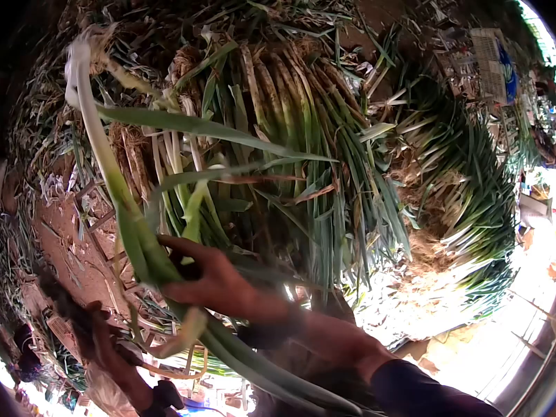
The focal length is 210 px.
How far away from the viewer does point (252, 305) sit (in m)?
0.23

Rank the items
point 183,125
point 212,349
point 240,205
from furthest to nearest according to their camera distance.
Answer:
point 240,205, point 183,125, point 212,349

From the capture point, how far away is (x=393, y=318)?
4.658 ft

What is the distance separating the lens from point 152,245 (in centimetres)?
21.8

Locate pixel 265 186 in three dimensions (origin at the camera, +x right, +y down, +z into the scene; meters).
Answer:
(-0.038, -0.065, 0.638)

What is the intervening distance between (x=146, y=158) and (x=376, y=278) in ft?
4.81

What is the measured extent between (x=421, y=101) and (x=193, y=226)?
1.50 metres

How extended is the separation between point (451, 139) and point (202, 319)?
151.0 cm

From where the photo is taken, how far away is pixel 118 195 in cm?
20.0

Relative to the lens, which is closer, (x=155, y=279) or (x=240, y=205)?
(x=155, y=279)

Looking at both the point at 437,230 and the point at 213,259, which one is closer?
the point at 213,259

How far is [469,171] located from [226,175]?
57.63 inches

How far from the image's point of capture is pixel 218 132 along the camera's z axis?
41.3 centimetres

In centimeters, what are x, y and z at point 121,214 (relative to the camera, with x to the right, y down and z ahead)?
(-18.5, 0.7, 20.2)

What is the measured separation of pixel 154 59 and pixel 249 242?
1.00 meters

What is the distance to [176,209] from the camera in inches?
24.77

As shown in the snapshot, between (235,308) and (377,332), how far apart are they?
5.775 ft

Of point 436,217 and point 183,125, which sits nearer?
point 183,125

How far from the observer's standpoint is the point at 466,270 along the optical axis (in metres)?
1.01

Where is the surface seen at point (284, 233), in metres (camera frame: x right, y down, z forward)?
(0.020, 0.078, 0.678)

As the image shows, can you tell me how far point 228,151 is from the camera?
2.020ft

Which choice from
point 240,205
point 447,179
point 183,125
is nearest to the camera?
point 183,125

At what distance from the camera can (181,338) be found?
0.17 m
